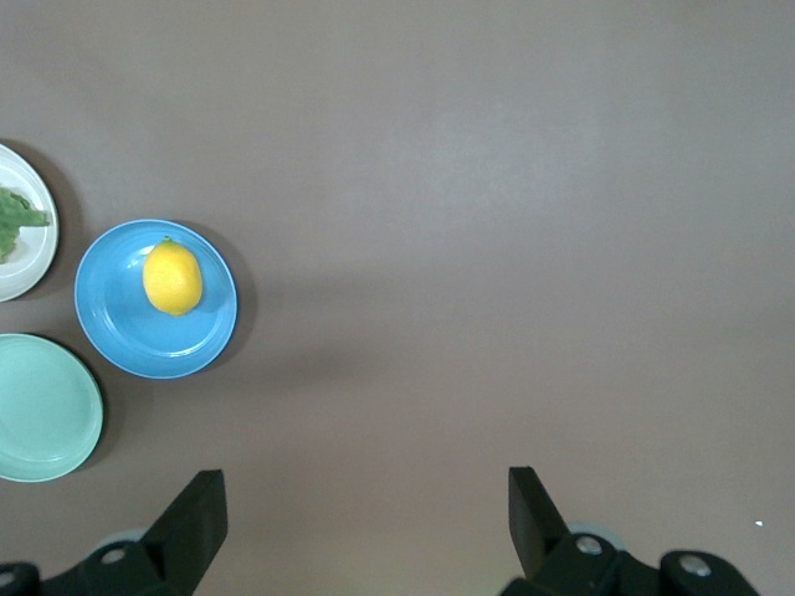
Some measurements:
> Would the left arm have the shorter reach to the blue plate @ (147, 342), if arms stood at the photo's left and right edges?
yes
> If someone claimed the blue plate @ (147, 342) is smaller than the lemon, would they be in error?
yes
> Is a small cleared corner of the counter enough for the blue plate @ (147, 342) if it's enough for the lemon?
no
